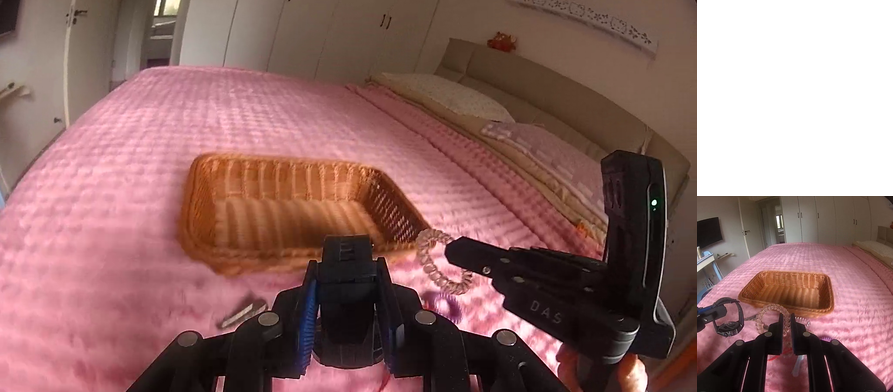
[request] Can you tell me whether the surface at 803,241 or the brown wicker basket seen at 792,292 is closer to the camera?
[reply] the brown wicker basket seen at 792,292
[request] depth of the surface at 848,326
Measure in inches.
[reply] 9.1 inches
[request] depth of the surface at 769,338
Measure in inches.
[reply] 2.8 inches
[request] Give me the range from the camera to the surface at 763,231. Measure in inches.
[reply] 121.4 inches
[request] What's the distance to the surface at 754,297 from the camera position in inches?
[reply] 12.7 inches
